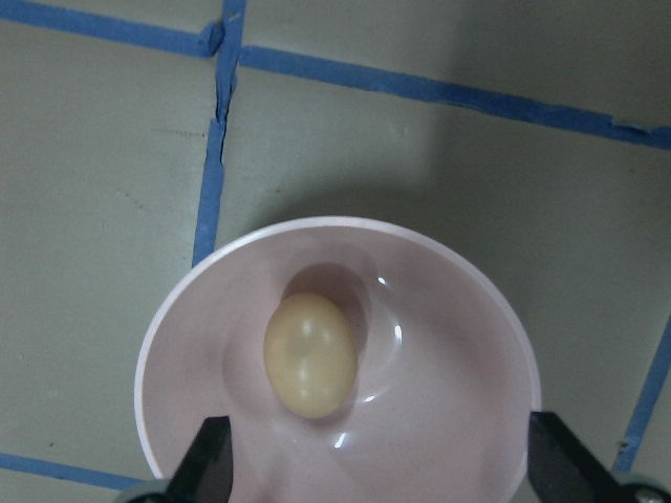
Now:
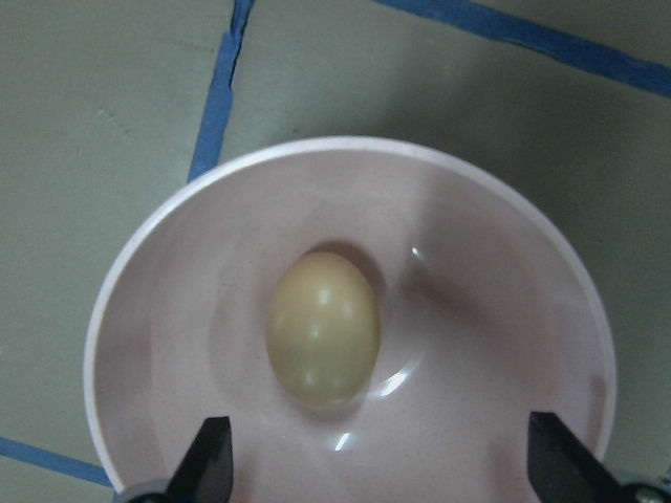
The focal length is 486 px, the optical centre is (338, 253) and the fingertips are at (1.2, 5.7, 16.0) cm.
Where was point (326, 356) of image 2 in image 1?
[315, 373]
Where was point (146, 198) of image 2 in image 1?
[162, 258]
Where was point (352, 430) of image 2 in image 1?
[348, 429]
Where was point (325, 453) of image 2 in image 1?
[330, 450]
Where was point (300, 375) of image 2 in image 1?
[297, 390]
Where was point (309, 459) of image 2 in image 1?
[319, 456]
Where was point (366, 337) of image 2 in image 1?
[344, 356]
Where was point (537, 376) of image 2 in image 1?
[489, 374]
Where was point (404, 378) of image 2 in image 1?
[385, 383]
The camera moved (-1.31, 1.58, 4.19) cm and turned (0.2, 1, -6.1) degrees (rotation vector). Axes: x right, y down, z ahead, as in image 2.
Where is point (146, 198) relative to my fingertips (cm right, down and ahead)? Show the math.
In image 1: (162, 258)
Lens distortion: small
Without the rotation = (162, 258) rotated by (-0.2, -1, 6.1) degrees = (153, 240)
Parallax in y = 240 - 198 = 42 px
Pixels from centre = 240 - 253 = -13 px
Depth = (focal length * move down - pixels from centre * move ahead) / parallax = (486 * 1.58 - (-13) * 4.19) / 42 = (767.88 - (-54.47)) / 42 = 822.35 / 42 = 19.6 cm
Right of the camera = (x - centre x) * depth / focal length = (146 - 338) * 19.6 / 486 = -7.7 cm
Down from the camera = (y - centre y) * depth / focal length = (198 - 253) * 19.6 / 486 = -2.2 cm
Offset = (right, down, depth) - fingertips = (-7.7, -2.2, 19.6) - (1.2, 5.7, 16.0) = (-8.9, -7.9, 3.6) cm
Would the fingertips close on that exact spot? no
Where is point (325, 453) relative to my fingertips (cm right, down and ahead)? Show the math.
In image 1: (330, 450)
Lens distortion: small
Without the rotation = (330, 450) rotated by (-0.2, -1, 6.1) degrees = (300, 450)
Parallax in x = 300 - 325 = -25 px
Pixels from centre = 300 - 338 = -38 px
Depth = (focal length * move right - pixels from centre * move ahead) / parallax = (486 * (-1.31) - (-38) * 4.19) / (-25) = (-636.66 - (-159.22)) / (-25) = -477.44 / (-25) = 19.1 cm
Right of the camera = (x - centre x) * depth / focal length = (325 - 338) * 19.1 / 486 = -0.5 cm
Down from the camera = (y - centre y) * depth / focal length = (453 - 253) * 19.1 / 486 = 7.9 cm
Offset = (right, down, depth) - fingertips = (-0.5, 7.9, 19.1) - (1.2, 5.7, 16.0) = (-1.7, 2.2, 3.1) cm
Would the fingertips close on that exact spot? no
